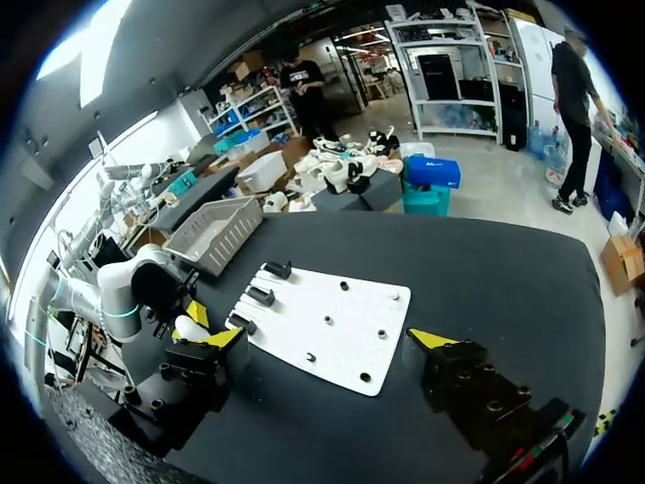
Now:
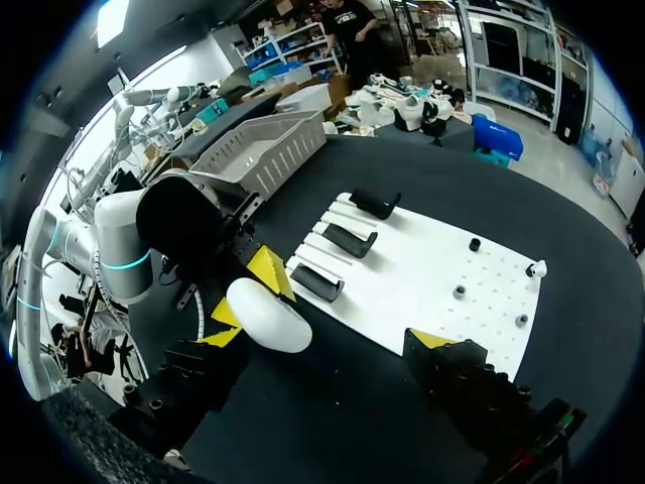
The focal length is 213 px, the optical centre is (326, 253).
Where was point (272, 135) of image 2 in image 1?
[226, 215]
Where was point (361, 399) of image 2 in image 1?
[272, 396]
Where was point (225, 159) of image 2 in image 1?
[191, 237]
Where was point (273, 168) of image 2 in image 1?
[221, 248]
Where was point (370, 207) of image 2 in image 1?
[276, 272]
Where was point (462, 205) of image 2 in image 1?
[345, 256]
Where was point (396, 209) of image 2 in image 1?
[294, 270]
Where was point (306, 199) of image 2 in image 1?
[244, 269]
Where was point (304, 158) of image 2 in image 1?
[245, 237]
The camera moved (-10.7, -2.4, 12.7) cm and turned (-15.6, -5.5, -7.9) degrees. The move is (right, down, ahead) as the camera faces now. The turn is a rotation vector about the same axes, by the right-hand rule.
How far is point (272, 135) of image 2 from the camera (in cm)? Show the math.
Match in image 1: (226, 215)
Lens distortion: too large to triangulate
Depth by eye ~ 52.8 cm
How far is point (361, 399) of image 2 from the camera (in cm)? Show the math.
Match in image 1: (272, 396)
Lens distortion: too large to triangulate
Depth by eye ~ 16.9 cm
